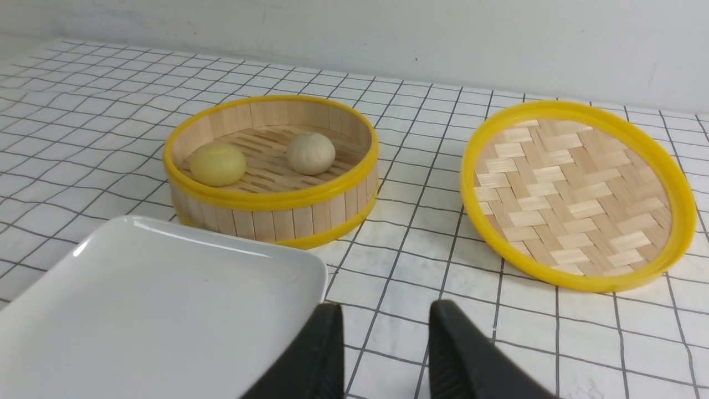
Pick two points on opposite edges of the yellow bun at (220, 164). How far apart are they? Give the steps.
Physical span ≈ 5.6 cm
Opposite edges: (190, 164), (246, 164)
Span in pixels = 246 − 190 = 56 px
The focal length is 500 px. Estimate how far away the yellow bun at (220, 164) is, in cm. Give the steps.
Distance = focal length × physical span ÷ span in pixels = 500 × 5.6 ÷ 56 = 50.0 cm
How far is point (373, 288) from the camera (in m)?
0.443
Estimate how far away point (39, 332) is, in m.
0.400
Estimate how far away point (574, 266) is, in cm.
45.6
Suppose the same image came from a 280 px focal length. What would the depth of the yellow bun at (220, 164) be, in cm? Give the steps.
Distance = focal length × physical span ÷ span in pixels = 280 × 5.6 ÷ 56 = 28.0 cm
